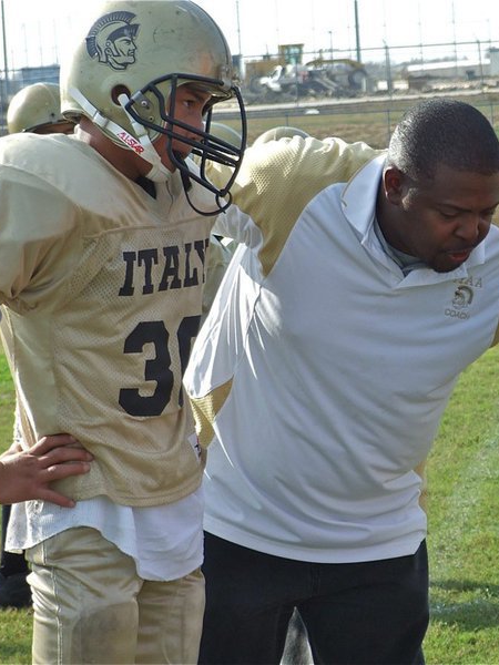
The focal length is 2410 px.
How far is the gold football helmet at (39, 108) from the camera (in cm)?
921.1
